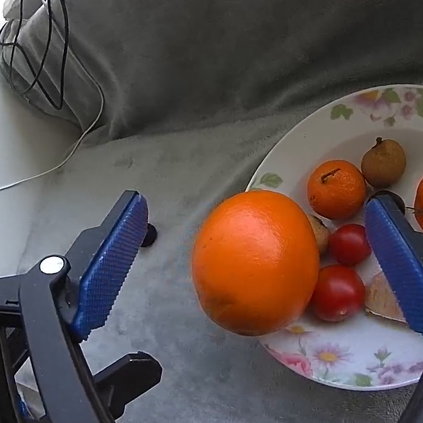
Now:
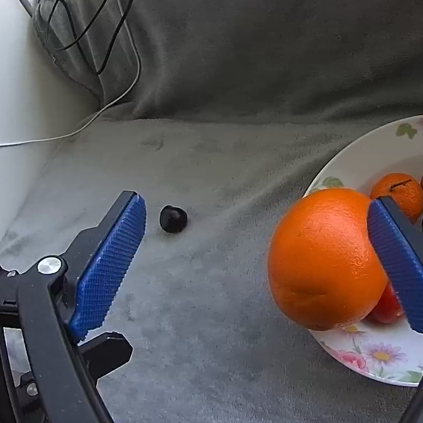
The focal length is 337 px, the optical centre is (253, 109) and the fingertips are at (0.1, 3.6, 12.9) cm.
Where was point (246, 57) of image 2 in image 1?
[186, 63]
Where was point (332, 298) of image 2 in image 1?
[241, 306]
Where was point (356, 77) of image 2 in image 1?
[291, 62]
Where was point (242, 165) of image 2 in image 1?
[199, 170]
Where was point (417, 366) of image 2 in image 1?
[365, 368]
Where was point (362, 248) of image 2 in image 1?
[275, 249]
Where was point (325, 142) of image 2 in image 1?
[270, 135]
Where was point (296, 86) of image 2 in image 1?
[240, 81]
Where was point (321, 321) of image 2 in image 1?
[244, 328]
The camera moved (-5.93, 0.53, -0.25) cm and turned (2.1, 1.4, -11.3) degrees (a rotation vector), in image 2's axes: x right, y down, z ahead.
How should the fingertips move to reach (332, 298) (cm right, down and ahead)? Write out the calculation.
Same point in image 1: (241, 306)
Lens distortion: too large to triangulate
Depth ≈ 12.5 cm
Right of the camera ≈ 3.4 cm
Down from the camera ≈ 8.1 cm
Offset = (right, down, depth) - fingertips = (3.4, 8.1, 12.5) - (0.1, 3.6, 12.9) = (3.3, 4.5, -0.4) cm
Between the fingers? no
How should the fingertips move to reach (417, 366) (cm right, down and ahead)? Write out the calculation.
Same point in image 1: (365, 368)
Lens distortion: too large to triangulate
Depth ≈ 11.9 cm
Right of the camera ≈ 8.4 cm
Down from the camera ≈ 13.2 cm
Offset = (right, down, depth) - fingertips = (8.4, 13.2, 11.9) - (0.1, 3.6, 12.9) = (8.3, 9.6, -1.0) cm
Between the fingers? no
